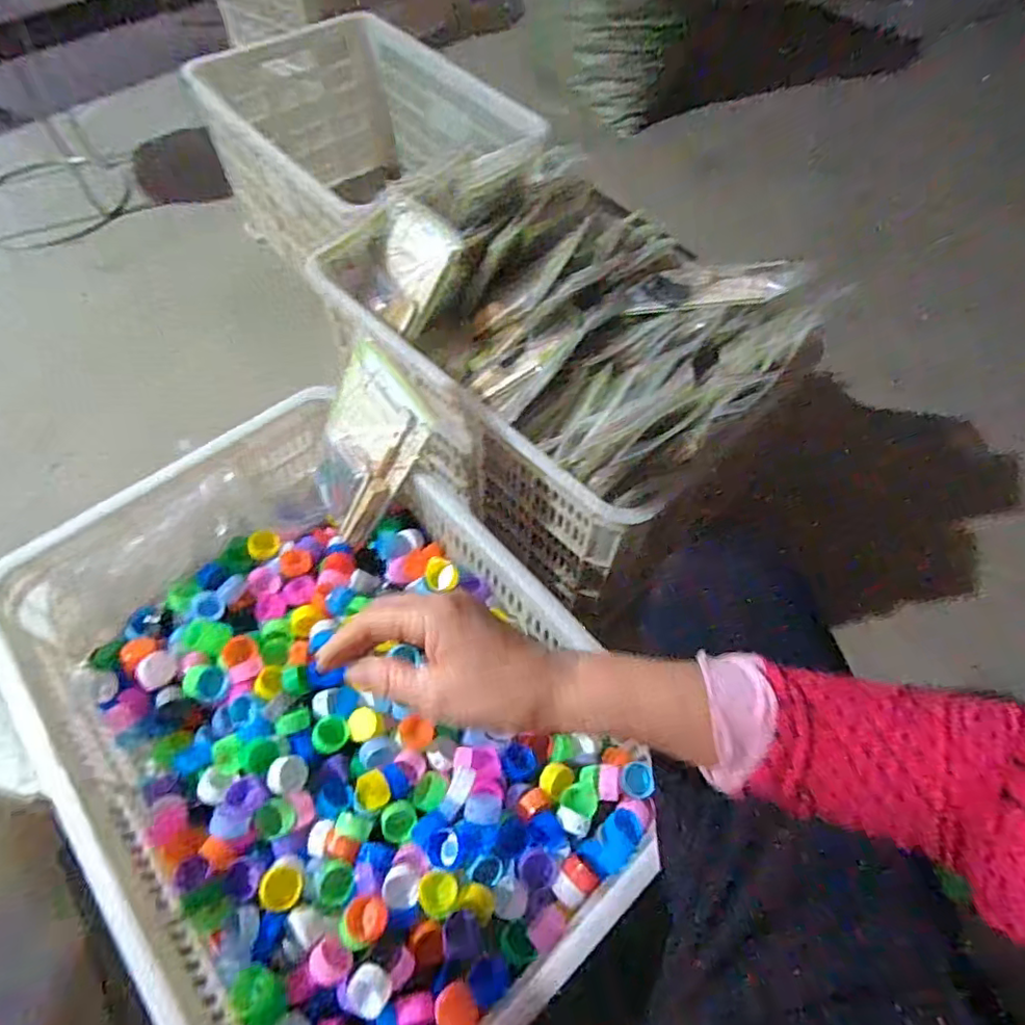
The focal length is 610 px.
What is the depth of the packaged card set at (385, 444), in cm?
68.6
